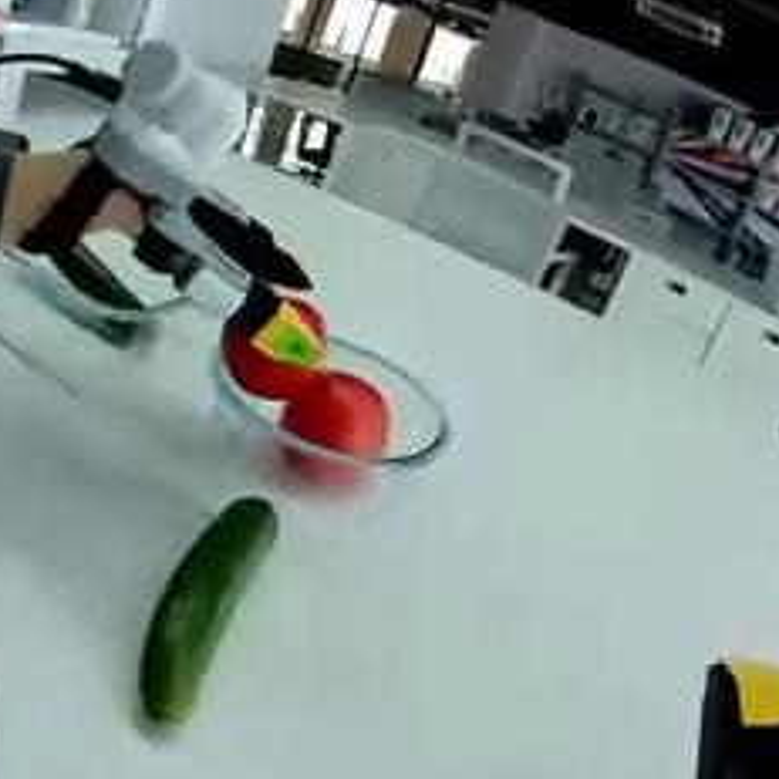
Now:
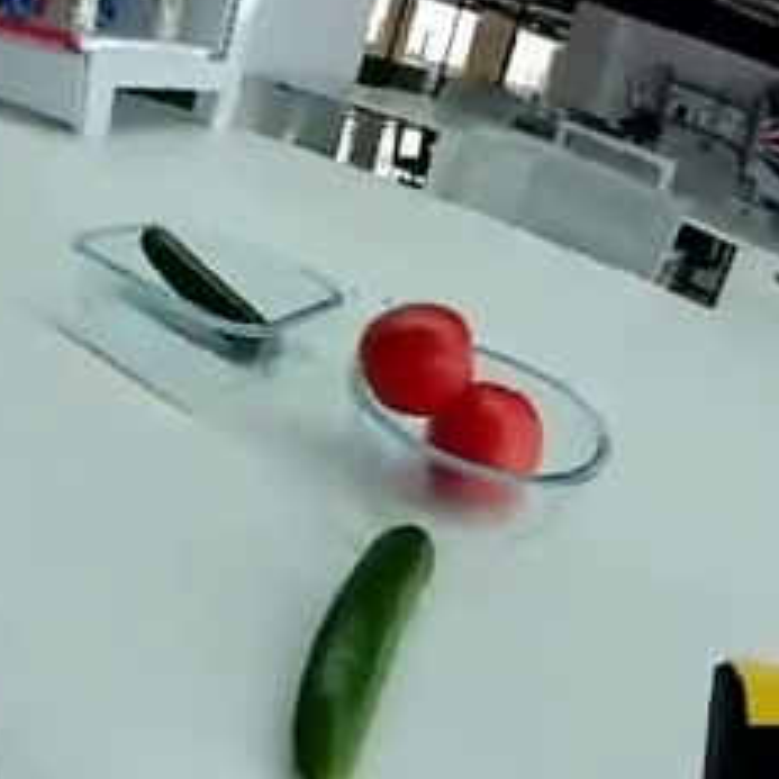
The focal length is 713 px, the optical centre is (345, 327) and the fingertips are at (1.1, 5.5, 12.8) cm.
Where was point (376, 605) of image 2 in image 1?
[220, 567]
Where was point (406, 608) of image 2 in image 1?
[248, 571]
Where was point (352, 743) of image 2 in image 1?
[191, 683]
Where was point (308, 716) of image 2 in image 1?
[153, 659]
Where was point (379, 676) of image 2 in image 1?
[218, 627]
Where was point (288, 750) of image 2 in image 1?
[135, 688]
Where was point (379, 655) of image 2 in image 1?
[219, 609]
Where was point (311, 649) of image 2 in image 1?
[159, 601]
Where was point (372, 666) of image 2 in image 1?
[212, 618]
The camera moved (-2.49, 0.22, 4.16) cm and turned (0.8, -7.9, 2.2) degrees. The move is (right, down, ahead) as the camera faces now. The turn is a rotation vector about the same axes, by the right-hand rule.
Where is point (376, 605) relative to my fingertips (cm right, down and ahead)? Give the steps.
Match in image 1: (220, 567)
Lens distortion: too large to triangulate
Estimated depth ≈ 29.0 cm
Right of the camera ≈ 1.3 cm
Down from the camera ≈ 12.0 cm
Offset = (right, down, depth) - fingertips = (1.3, 12.0, 29.0) - (1.1, 5.5, 12.8) = (0.2, 6.5, 16.2) cm
Would closing now pinch that exact spot? no
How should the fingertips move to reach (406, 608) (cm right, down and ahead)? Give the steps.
Match in image 1: (248, 571)
Lens distortion: too large to triangulate
Estimated depth ≈ 30.5 cm
Right of the camera ≈ 2.8 cm
Down from the camera ≈ 12.8 cm
Offset = (right, down, depth) - fingertips = (2.8, 12.8, 30.5) - (1.1, 5.5, 12.8) = (1.7, 7.3, 17.7) cm
Would closing now pinch that exact spot? no
